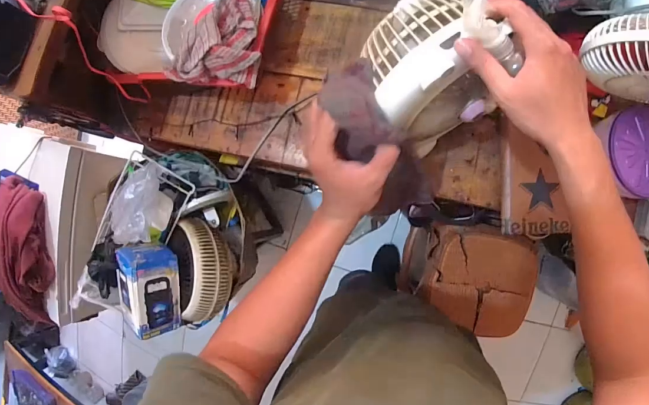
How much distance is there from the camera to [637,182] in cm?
37.5

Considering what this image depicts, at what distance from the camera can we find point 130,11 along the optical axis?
479 mm

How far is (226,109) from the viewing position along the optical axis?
60.4 centimetres

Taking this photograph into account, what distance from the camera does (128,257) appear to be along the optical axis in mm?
680

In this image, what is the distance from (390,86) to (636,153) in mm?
384

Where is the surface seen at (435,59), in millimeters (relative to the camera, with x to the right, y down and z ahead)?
(94, -128, 293)

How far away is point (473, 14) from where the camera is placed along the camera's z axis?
0.25 meters

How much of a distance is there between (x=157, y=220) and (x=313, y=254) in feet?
1.71

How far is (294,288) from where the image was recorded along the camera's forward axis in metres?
0.38

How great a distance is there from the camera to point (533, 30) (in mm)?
239

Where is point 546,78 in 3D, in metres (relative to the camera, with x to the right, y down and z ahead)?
(0.175, -0.104, 0.241)

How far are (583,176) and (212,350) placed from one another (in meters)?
0.41

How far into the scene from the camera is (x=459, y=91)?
0.38 metres

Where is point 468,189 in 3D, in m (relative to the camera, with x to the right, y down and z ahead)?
(0.224, -0.021, 0.535)

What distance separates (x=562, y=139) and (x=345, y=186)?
207mm

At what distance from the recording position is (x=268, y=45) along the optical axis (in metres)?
0.59
